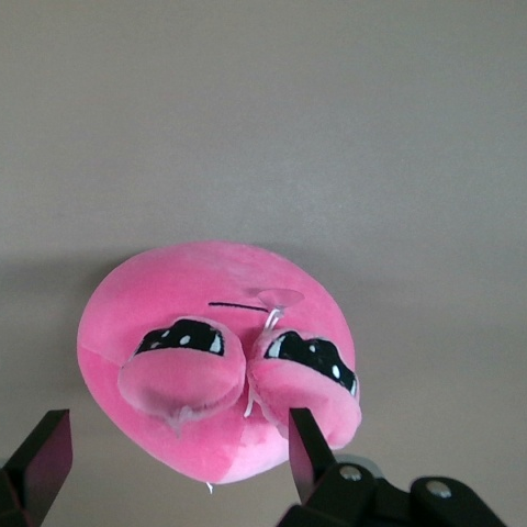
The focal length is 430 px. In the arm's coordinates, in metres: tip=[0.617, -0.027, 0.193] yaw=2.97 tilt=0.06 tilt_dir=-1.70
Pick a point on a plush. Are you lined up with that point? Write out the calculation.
Plush: at (209, 337)
Where the gripper would land: (181, 408)
Error right in the picture ~ 0.012 m
Error up in the picture ~ 0.024 m
Picture right, in the arm's axes = (cos(yaw), sin(yaw)) = (cos(2.97), sin(2.97)) = (-0.985, 0.171)
Picture up, in the arm's axes = (-sin(yaw), cos(yaw)) = (-0.171, -0.985)
Move = error right * picture right + error up * picture up = 0.012 * (-0.985, 0.171) + 0.024 * (-0.171, -0.985) = (-0.016, -0.022) m
Target = tip + move = (0.617, -0.027) + (-0.016, -0.022) = (0.601, -0.049) m
Length of the move = sqrt((-0.016)**2 + (-0.022)**2) = 0.027 m
Lined up (within 0.02 m)? 0.027 >= 0.02, so no
